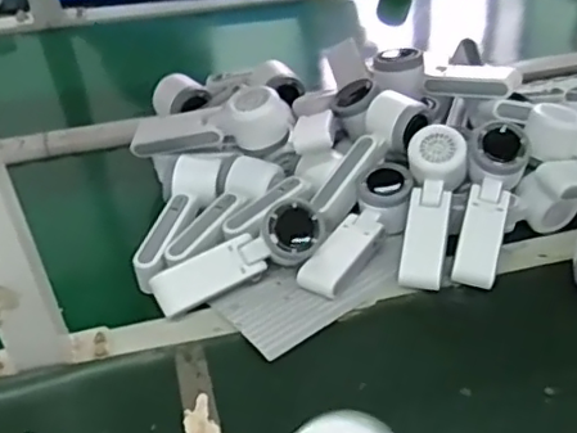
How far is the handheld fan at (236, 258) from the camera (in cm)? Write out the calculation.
Opposite edges: (161, 307), (318, 216)
Actual size ≈ 16.8 cm
Apparent size = √((318 - 161)² + (307 - 216)²) = 181 px
Focal length ≈ 730 px
Distance = focal length · actual size / apparent size = 730 · 16.8 / 181 = 67.8 cm
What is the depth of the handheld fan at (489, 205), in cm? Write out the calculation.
Opposite edges: (503, 121), (479, 288)
Actual size ≈ 16.5 cm
Apparent size = √((503 - 479)² + (288 - 121)²) = 169 px
Distance = focal length · actual size / apparent size = 730 · 16.5 / 169 = 71.3 cm
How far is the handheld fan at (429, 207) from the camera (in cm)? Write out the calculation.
Opposite edges: (439, 123), (426, 290)
Actual size ≈ 16.4 cm
Apparent size = √((439 - 426)² + (290 - 123)²) = 168 px
Distance = focal length · actual size / apparent size = 730 · 16.4 / 168 = 71.3 cm
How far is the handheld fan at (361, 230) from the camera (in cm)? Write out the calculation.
Opposite edges: (405, 168), (319, 295)
Actual size ≈ 15.1 cm
Apparent size = √((405 - 319)² + (295 - 168)²) = 153 px
Distance = focal length · actual size / apparent size = 730 · 15.1 / 153 = 72.0 cm
